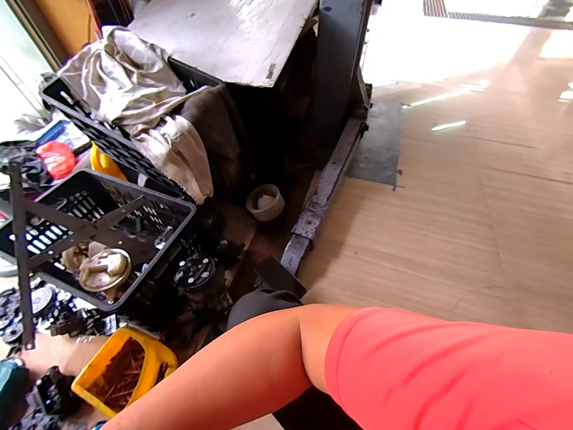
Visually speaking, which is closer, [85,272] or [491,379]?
[491,379]

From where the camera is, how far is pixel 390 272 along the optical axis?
3.028ft

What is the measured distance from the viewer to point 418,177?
4.201 ft

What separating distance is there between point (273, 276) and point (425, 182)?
0.97 meters

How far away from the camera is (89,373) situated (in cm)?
65.2

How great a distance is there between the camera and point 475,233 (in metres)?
1.05

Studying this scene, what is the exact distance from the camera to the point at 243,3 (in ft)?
3.52

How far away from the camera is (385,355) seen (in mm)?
189

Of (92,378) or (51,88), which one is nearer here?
(92,378)

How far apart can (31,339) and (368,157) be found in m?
1.47

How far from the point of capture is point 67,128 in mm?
1340

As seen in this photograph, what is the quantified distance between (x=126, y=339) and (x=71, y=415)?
0.19 m

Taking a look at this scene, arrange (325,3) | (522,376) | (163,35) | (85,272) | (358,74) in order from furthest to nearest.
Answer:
(358,74) → (163,35) → (325,3) → (85,272) → (522,376)

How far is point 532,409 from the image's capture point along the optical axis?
0.12m

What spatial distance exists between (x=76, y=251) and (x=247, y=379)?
0.99 metres

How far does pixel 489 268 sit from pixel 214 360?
3.673ft

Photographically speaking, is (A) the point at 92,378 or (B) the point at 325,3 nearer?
(A) the point at 92,378

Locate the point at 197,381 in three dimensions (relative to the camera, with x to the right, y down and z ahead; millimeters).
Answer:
(-85, 158, 235)

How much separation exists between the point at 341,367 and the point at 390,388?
0.154 ft

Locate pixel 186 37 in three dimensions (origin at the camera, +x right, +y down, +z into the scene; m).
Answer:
(-0.427, -0.763, 1.061)

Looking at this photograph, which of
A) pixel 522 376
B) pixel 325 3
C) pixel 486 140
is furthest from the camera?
pixel 486 140

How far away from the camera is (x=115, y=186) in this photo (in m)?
0.89

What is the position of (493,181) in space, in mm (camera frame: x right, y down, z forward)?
(1071, -172, 1279)
